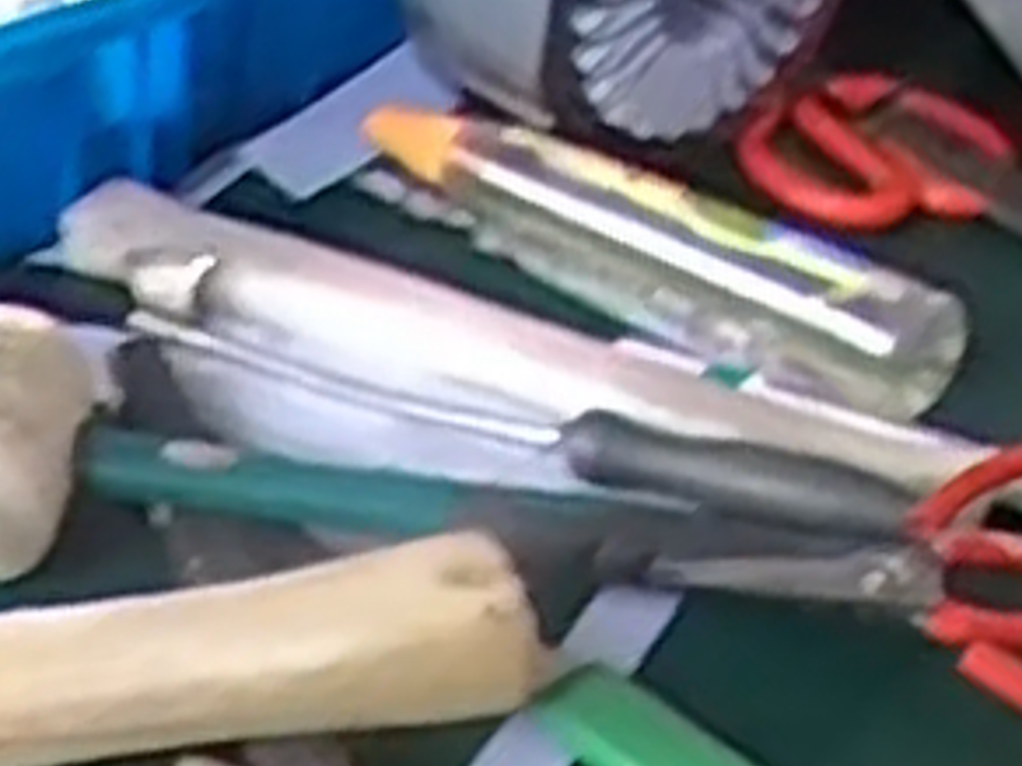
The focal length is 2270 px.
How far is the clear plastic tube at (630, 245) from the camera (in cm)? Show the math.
Edges: (368, 139), (955, 374)
Physical size ≈ 20.5 cm
Size in pixels = sqrt((955 - 368)^2 + (374 - 139)^2) = 632 px
Depth = focal length * physical size / size in pixels = 2270 * 20.5 / 632 = 73.6 cm
